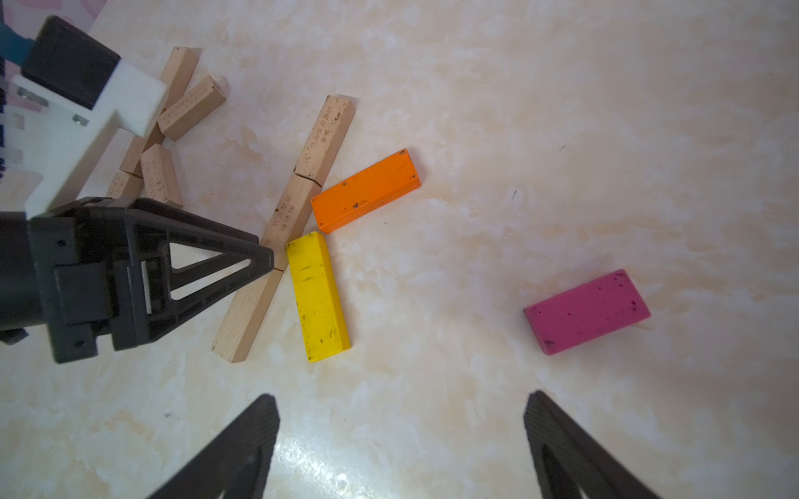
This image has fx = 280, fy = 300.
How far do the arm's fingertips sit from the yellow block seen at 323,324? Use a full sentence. The yellow block seen at 323,324 lies roughly 12.4 centimetres from the fingertips.
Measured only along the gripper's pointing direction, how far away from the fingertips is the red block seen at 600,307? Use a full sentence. Counting only the direction the gripper points, the red block seen at 600,307 is ahead of the jaw tips by 7.3 centimetres.
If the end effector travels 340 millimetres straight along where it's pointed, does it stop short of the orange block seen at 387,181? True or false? false
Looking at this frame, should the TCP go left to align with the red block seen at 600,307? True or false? false
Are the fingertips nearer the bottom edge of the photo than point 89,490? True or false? False.
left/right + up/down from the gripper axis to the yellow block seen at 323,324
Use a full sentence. It's 5.5 centimetres left and 5.0 centimetres down in the gripper's frame.
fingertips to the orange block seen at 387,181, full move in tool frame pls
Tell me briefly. Go 0.9 centimetres left, 3.4 centimetres up and 15.9 centimetres forward.
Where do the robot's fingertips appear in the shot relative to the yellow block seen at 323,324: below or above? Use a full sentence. In the shot, the robot's fingertips are below the yellow block seen at 323,324.
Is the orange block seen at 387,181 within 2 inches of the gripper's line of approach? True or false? true
